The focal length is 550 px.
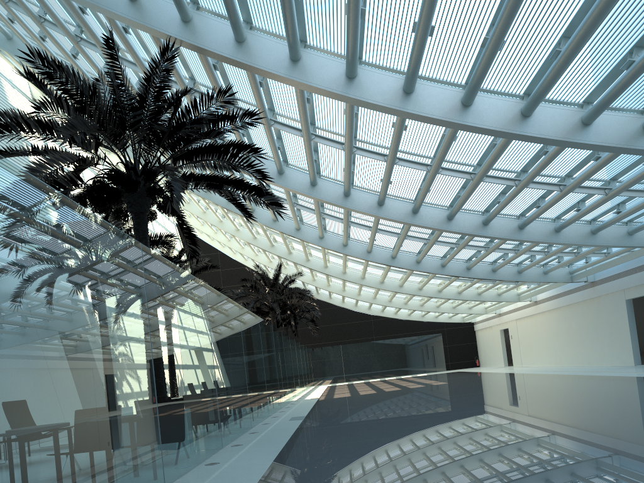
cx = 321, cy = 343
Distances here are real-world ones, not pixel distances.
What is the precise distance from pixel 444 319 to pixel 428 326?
48.9 inches

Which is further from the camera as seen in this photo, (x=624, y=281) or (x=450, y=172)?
(x=624, y=281)

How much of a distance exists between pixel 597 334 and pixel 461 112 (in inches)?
598

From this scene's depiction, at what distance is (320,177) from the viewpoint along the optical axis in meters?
15.1

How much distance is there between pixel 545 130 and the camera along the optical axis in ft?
28.6

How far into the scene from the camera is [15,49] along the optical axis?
15432 millimetres

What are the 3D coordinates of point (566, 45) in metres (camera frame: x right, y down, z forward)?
(3.10, -3.77, 6.95)

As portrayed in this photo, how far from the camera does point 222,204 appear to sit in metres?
21.2

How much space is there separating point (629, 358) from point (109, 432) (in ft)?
61.5

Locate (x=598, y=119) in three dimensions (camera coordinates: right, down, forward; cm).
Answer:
(438, -354, 869)

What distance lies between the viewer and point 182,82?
38.2 feet

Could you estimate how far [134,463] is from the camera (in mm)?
5094

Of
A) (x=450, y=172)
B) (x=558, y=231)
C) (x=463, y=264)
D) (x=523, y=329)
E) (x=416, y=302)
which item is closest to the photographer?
(x=450, y=172)

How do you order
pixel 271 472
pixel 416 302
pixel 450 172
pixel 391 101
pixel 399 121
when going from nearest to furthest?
pixel 271 472, pixel 391 101, pixel 399 121, pixel 450 172, pixel 416 302

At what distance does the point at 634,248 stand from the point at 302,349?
17.7m

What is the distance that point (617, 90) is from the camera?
7.64 metres

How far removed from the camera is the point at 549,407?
9625mm

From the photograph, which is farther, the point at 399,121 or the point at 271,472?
the point at 399,121

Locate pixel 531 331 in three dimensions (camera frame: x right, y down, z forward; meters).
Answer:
(10.72, -0.63, 28.01)

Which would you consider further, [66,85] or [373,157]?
[373,157]

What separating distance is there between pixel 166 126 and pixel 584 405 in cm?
814

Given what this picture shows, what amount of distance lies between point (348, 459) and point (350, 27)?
582 cm

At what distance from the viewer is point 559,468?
4.85 m
